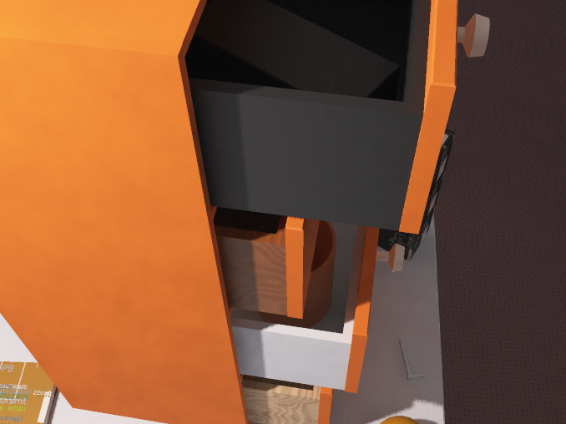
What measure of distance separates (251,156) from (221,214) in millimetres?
191

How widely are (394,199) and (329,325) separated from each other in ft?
1.017

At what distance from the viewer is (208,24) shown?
0.445m

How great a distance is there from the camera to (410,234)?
33.28 inches

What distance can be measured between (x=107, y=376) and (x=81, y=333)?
9.6 centimetres

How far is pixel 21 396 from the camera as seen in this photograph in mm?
778

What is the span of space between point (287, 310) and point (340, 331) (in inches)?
6.45

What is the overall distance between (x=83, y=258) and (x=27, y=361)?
0.400m

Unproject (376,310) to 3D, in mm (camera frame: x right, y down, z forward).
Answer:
(119, 126, 849)

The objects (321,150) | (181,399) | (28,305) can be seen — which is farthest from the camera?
(181,399)

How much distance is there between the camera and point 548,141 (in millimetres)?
1880

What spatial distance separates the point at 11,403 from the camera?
2.536 ft

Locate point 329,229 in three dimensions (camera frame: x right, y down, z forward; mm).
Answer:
(43, 16, 623)

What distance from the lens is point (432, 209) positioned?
870 mm

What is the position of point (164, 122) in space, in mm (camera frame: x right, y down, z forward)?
(-62, -47, 349)

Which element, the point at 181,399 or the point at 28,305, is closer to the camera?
the point at 28,305

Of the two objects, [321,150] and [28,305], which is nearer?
[321,150]

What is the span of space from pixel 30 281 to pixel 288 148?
27.3 centimetres

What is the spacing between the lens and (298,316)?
20.80 inches

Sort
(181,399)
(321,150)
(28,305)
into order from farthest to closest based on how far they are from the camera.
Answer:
(181,399) → (28,305) → (321,150)

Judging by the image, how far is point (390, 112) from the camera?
335mm

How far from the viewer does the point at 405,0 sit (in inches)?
21.20
